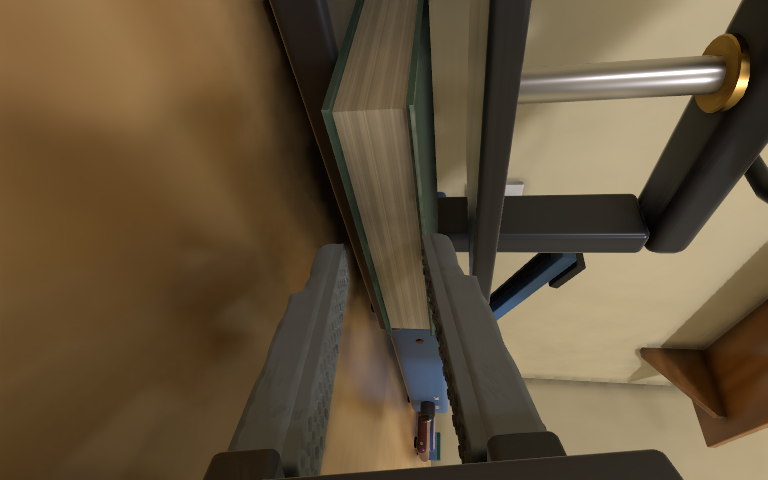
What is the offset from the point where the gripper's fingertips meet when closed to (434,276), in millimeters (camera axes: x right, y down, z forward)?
(16, 4, -37)

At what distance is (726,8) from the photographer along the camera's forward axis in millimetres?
410

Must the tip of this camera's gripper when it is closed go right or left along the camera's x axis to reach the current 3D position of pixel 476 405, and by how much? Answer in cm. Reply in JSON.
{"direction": "right", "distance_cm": 1.8}

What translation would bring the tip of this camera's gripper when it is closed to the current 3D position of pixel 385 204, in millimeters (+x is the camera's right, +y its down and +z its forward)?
(0, -22, 3)

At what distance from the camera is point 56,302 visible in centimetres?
7.1

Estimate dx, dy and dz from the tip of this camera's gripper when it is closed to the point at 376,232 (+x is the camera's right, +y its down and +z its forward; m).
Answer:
(-0.004, -0.011, 0.019)

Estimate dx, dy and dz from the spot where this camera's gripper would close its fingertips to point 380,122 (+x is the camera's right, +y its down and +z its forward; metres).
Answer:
(-0.001, -0.047, -0.030)

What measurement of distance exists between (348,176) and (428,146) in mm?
62

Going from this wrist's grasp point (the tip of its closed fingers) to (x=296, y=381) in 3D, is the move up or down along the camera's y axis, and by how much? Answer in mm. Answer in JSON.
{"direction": "down", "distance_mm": 24}

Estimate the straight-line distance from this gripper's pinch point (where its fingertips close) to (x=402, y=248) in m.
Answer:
0.028

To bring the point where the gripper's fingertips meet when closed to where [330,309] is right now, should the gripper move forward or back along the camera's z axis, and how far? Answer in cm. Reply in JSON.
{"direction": "back", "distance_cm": 4.7}

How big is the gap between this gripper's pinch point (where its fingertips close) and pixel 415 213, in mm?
23

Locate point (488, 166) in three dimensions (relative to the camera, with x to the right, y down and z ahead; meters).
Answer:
(0.049, -0.035, 0.194)

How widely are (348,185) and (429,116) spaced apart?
0.077 meters

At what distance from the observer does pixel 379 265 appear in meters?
0.208

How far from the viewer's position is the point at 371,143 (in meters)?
0.146

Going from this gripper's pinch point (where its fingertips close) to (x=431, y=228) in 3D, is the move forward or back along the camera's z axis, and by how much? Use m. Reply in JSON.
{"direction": "forward", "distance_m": 0.062}

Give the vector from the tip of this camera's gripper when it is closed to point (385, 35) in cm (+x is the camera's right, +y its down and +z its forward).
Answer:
(0.0, -8.9, -0.4)

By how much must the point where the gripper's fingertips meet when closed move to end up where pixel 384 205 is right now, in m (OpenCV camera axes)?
(0.000, -0.022, 0.003)

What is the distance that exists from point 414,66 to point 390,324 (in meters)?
0.165
